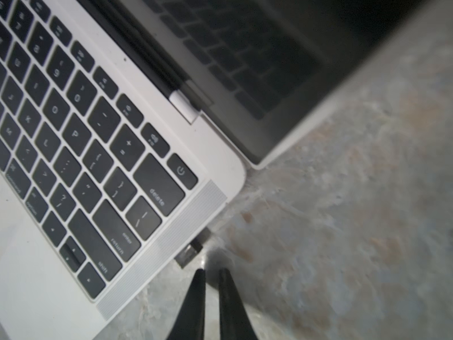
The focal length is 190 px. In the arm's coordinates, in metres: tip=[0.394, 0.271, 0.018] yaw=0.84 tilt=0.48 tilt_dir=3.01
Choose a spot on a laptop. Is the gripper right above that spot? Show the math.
Laptop: at (120, 107)
Going straight down, the gripper lands at: (215, 280)
Offset right in the picture ≈ -0.045 m
Offset up in the picture ≈ 0.079 m
Picture right, in the arm's axes = (cos(yaw), sin(yaw)) = (cos(0.84), sin(0.84)) = (0.667, 0.745)
Picture up, in the arm's axes = (-sin(yaw), cos(yaw)) = (-0.745, 0.667)
Move = offset right × picture right + offset up × picture up = -0.045 × (0.667, 0.745) + 0.079 × (-0.745, 0.667) = (-0.089, 0.019) m
New position = tip + move = (0.394, 0.271) + (-0.089, 0.019) = (0.305, 0.290) m
Distance to move = √((-0.089)² + 0.019²) = 0.091 m
Lined up (within 0.02 m)? 0.091 ≥ 0.02, so no
